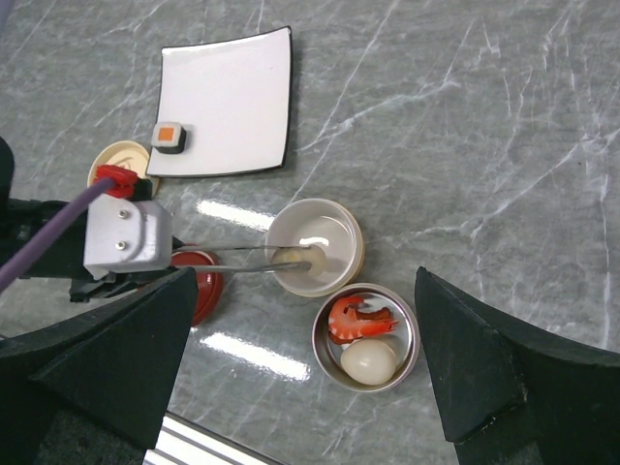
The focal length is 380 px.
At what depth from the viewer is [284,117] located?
20.55 inches

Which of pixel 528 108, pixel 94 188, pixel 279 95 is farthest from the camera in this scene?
pixel 279 95

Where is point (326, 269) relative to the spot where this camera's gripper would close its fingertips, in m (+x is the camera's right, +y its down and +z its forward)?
(0.017, 0.028, 0.303)

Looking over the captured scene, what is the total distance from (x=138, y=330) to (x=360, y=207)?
0.403m

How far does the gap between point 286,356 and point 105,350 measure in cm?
41.0

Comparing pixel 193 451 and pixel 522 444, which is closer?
pixel 522 444

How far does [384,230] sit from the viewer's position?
1.557 ft

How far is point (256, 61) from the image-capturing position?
557mm

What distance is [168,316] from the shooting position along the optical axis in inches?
4.79

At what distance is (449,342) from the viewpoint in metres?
0.109

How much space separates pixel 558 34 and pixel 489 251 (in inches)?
11.23

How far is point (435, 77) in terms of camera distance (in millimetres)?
496

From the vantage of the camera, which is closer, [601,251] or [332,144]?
[601,251]

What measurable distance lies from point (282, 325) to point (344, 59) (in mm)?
373

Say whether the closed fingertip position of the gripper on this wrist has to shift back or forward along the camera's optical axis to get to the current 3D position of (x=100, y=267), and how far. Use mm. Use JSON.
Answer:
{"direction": "forward", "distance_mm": 91}

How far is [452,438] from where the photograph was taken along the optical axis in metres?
0.107

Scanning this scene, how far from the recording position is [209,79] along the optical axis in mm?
573

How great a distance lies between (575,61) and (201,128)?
49.6 centimetres

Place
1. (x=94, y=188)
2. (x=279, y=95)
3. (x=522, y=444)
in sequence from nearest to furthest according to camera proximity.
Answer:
1. (x=522, y=444)
2. (x=94, y=188)
3. (x=279, y=95)

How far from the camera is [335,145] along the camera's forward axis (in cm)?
51.3

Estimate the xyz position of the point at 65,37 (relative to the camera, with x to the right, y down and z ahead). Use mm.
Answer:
(-461, -353, 691)

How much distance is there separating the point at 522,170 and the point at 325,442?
1.292 feet

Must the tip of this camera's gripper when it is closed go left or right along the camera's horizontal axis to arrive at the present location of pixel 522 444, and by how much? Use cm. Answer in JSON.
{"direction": "right", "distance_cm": 4.5}

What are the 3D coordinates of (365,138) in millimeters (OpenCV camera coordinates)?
(64, -122, 504)

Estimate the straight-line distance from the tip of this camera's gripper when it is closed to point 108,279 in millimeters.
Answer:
190

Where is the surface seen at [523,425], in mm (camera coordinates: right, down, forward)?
(38, 36, 70)

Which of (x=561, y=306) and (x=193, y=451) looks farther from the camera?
(x=193, y=451)
